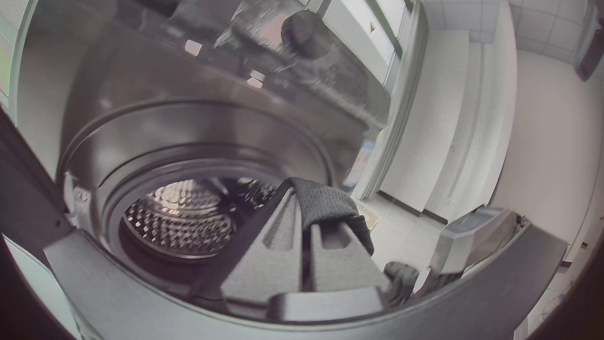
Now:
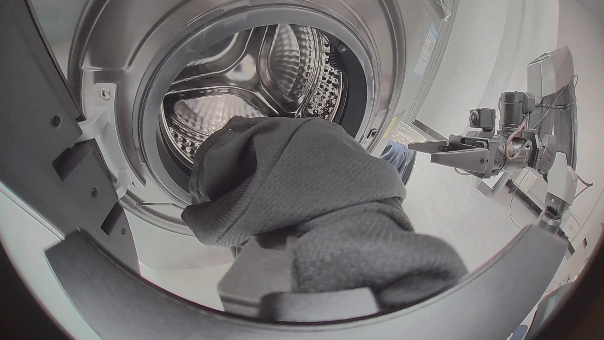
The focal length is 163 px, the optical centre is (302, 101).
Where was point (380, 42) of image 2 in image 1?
[304, 172]
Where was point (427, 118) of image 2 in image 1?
[391, 189]
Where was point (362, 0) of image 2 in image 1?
[284, 147]
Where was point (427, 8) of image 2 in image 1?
[358, 133]
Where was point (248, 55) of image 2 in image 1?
hidden
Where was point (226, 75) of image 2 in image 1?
hidden
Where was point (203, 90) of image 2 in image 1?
hidden
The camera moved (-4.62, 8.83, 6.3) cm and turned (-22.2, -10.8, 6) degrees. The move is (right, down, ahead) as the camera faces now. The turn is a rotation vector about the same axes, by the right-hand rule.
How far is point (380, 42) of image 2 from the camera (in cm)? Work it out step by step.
In image 1: (304, 172)
Lens distortion: too large to triangulate
Depth ≈ 20.1 cm
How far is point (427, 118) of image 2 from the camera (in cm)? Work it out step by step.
In image 1: (391, 189)
Lens distortion: too large to triangulate
Depth ≈ 194.6 cm
